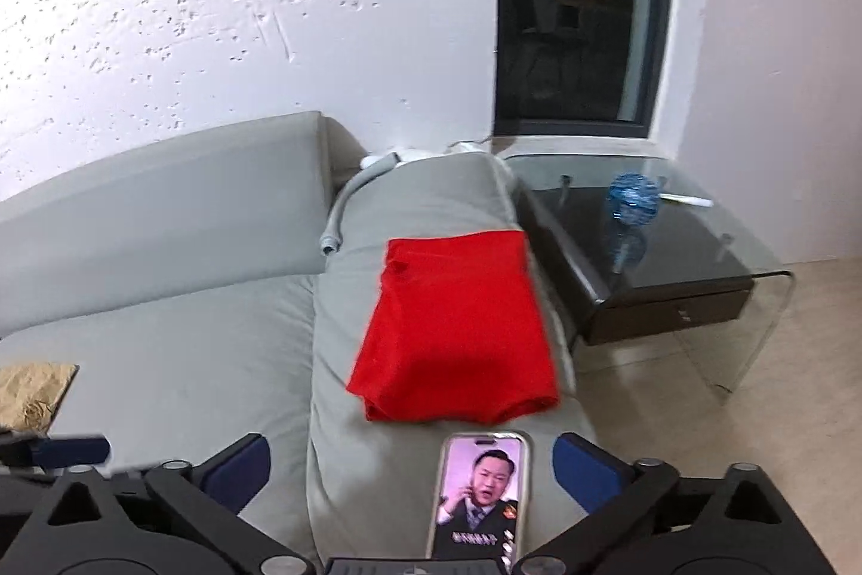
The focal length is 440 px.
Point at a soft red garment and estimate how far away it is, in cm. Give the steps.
Location: (455, 339)
Opposite edges: (365, 338), (542, 324)
Size in the image = sqrt((542 - 365)**2 + (338 - 324)**2) = 178 px
True size ~ 20.1 cm
Distance from the camera = focal length * true size / size in the image = 440 * 20.1 / 178 = 49.7 cm
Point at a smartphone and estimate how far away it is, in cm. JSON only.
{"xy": [482, 482], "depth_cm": 39.4}
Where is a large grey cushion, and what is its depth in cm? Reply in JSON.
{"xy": [230, 204], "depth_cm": 70.7}
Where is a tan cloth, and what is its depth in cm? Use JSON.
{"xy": [40, 396], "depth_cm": 53.0}
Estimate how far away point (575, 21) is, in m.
0.808
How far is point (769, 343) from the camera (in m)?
1.030
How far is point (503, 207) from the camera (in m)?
0.668
